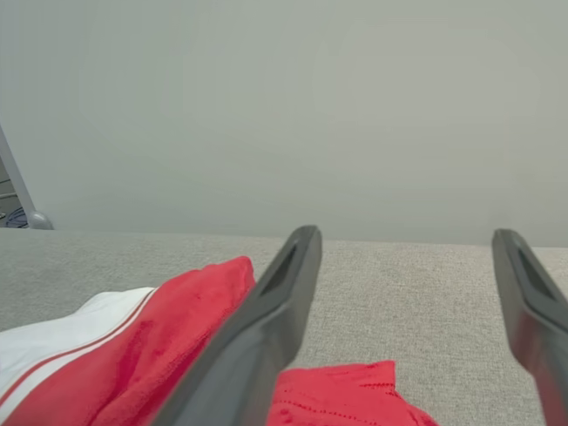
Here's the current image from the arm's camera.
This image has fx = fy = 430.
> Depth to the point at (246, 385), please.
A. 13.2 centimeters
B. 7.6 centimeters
B
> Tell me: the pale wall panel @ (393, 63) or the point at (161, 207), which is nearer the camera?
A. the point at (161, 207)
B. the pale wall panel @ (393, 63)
B
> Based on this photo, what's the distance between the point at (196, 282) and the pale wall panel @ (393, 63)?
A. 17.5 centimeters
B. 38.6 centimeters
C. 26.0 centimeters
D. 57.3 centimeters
B
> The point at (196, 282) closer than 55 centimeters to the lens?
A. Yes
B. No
A
